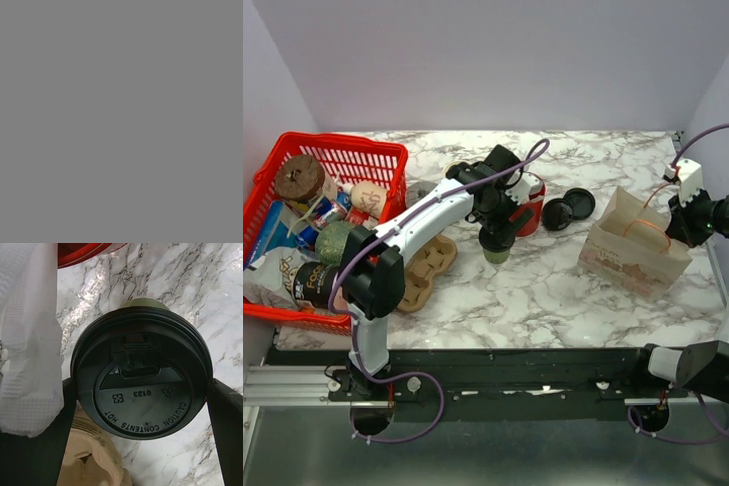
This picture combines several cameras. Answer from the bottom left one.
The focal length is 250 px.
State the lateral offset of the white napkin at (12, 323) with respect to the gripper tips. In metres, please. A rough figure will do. Should be 0.03 metres left.
